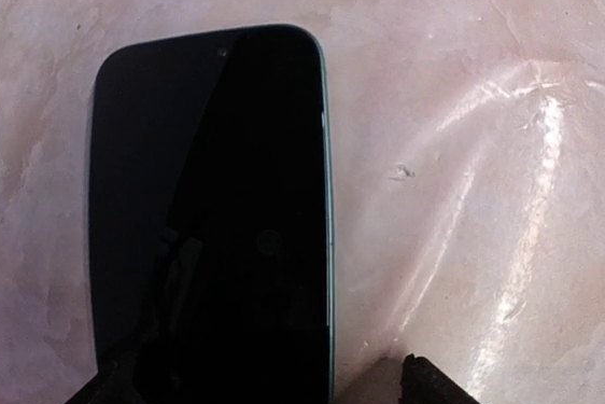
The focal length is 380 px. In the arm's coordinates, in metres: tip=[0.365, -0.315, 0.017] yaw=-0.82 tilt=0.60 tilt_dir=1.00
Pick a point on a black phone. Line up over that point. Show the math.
Black phone: at (211, 207)
Going straight down, the gripper lands at: (268, 378)
Error right in the picture ≈ -0.014 m
Error up in the picture ≈ 0.049 m
Picture right, in the arm's axes = (cos(yaw), sin(yaw)) = (cos(-0.82), sin(-0.82)) = (0.682, -0.731)
Picture up, in the arm's axes = (-sin(yaw), cos(yaw)) = (0.731, 0.682)
Move = error right × picture right + error up × picture up = -0.014 × (0.682, -0.731) + 0.049 × (0.731, 0.682) = (0.026, 0.044) m
Target = tip + move = (0.365, -0.315) + (0.026, 0.044) = (0.391, -0.271) m
Distance to move = √(0.026² + 0.044²) = 0.051 m
Already lined up (within 0.02 m)? 0.051 ≥ 0.02, so no
